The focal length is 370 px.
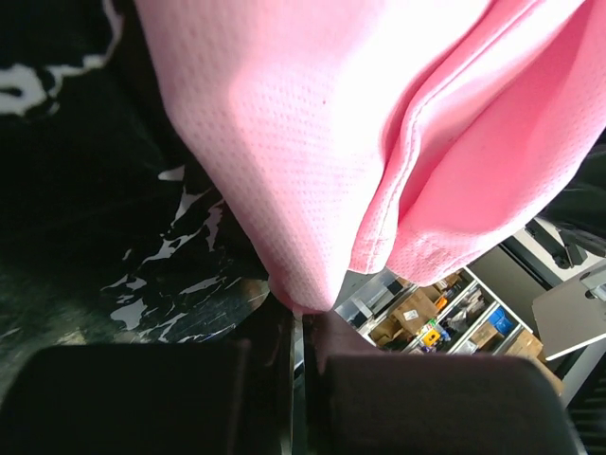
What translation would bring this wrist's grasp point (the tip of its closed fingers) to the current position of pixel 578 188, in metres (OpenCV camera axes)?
(0.129, -0.039, 0.021)

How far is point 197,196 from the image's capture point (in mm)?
66

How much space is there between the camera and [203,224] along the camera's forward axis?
0.074 m

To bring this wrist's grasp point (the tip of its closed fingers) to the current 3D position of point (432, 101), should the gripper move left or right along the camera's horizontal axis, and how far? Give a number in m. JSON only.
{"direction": "right", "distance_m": 0.034}

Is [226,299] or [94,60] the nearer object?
[94,60]

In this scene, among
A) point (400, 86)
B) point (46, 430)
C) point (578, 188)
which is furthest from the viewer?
point (578, 188)

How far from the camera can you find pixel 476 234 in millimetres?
114

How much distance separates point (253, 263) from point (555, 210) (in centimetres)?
15.8

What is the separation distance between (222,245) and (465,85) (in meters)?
0.074

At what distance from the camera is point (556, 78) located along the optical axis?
90 mm

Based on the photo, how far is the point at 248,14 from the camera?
4.4cm

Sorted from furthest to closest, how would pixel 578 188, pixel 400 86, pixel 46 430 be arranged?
pixel 578 188, pixel 400 86, pixel 46 430

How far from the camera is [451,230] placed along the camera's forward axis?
12.0 cm

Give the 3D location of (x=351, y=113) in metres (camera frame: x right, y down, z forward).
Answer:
(0.010, -0.024, 0.076)

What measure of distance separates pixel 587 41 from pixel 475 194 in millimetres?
46

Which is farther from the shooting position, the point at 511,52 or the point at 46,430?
the point at 511,52

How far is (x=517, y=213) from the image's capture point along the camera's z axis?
4.11 inches

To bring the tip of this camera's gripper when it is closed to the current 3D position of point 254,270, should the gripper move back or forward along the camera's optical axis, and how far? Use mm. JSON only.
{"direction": "back", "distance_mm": 31}

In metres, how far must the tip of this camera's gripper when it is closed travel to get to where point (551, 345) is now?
0.988

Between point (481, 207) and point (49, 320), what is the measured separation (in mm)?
112

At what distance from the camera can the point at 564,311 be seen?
90.8cm

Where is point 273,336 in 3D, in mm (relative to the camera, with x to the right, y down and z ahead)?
(-7, 24, 82)

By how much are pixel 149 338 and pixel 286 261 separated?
1.87 inches

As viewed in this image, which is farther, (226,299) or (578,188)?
(578,188)

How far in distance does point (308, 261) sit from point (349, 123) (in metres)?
0.032

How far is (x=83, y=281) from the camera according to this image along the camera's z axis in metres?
0.061

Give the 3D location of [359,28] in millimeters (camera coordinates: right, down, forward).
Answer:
(9, -33, 60)
